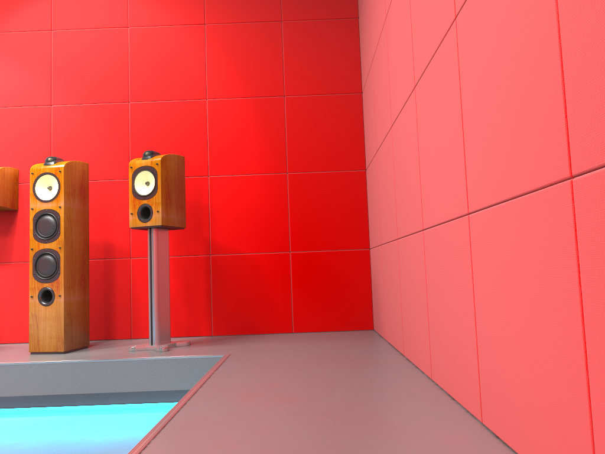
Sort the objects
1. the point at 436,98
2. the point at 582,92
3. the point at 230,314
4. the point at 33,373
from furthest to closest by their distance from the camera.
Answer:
1. the point at 230,314
2. the point at 33,373
3. the point at 436,98
4. the point at 582,92

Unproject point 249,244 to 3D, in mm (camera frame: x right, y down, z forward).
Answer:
(-331, 109, 3283)

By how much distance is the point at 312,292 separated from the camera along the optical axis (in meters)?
3.25

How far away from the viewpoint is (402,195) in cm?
214

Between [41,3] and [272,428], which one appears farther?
[41,3]

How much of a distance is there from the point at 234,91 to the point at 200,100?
0.23 metres

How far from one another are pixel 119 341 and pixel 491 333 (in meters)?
2.56

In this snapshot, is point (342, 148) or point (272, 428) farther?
point (342, 148)

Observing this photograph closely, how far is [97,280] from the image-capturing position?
10.7 ft

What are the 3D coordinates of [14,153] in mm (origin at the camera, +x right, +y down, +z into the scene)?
(-1838, -466, 3344)

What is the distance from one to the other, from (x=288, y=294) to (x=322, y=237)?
1.35ft

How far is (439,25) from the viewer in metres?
1.48

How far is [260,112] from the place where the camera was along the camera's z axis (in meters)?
3.35

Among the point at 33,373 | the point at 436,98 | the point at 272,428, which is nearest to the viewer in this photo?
the point at 272,428

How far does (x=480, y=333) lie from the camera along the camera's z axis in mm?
1226

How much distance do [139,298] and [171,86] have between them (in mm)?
1369

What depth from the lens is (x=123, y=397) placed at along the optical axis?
2.63 m

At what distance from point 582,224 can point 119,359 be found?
86.5 inches

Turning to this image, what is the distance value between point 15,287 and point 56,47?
156cm

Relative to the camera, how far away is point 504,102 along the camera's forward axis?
40.5 inches

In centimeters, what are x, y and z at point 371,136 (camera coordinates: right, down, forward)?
(40, -52, 298)

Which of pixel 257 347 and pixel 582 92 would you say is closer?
pixel 582 92

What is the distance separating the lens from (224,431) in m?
1.26
